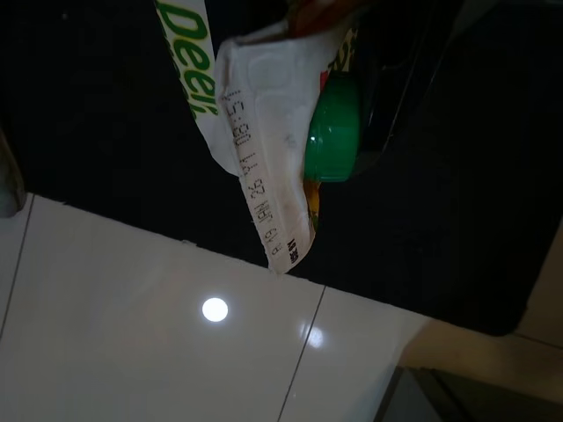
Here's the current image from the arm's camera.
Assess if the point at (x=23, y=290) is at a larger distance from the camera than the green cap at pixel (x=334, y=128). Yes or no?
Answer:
Yes.
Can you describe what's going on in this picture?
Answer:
A crumpled white packet with printed text hangs in front of a dark surface, next to a round green cap. Below is a shiny, pale tiled floor with bright spots of light reflecting off it. The scene is dim overall.
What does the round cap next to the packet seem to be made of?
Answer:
It looks like it's made of plastic.
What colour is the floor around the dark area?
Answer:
The floor is a pale, whitish colour.
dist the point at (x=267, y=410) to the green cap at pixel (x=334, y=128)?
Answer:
distance from the point at (x=267, y=410) to the green cap at pixel (x=334, y=128) is roughly 78.0 centimetres
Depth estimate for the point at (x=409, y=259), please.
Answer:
The distance between the lens and the point at (x=409, y=259) is 71.3 centimetres.
